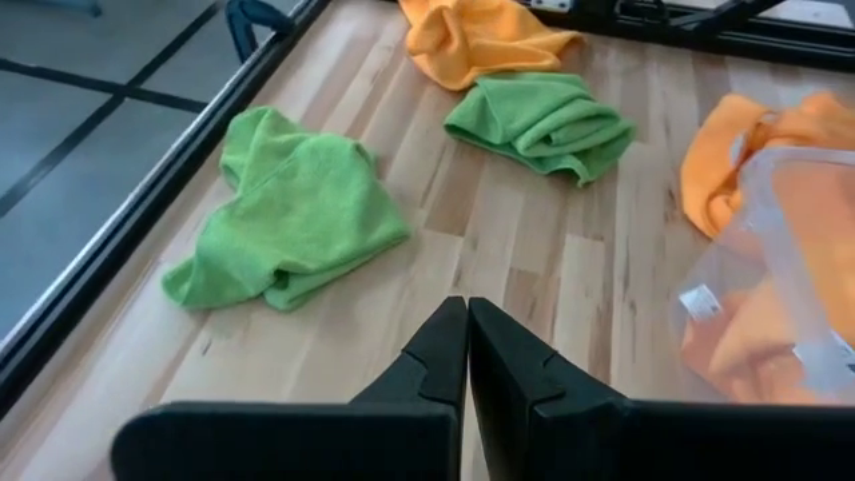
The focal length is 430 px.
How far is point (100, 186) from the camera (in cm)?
155.7
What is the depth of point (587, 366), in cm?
32.6
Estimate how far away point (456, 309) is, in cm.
9.5
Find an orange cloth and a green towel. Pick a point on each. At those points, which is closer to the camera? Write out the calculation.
Orange cloth: at (473, 38), depth ≈ 50.3 cm
Green towel: at (310, 219), depth ≈ 36.8 cm
Comparison: 36.8 < 50.3
Answer: green towel
